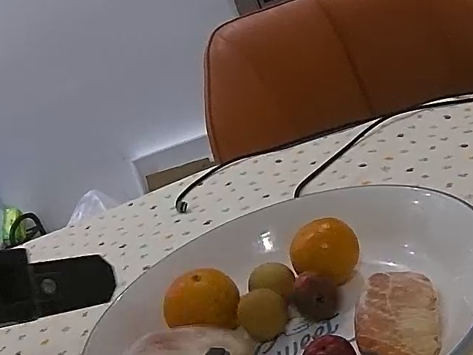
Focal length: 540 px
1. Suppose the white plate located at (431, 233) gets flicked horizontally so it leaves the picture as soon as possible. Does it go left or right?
right
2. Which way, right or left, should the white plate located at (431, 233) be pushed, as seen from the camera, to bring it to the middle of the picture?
left
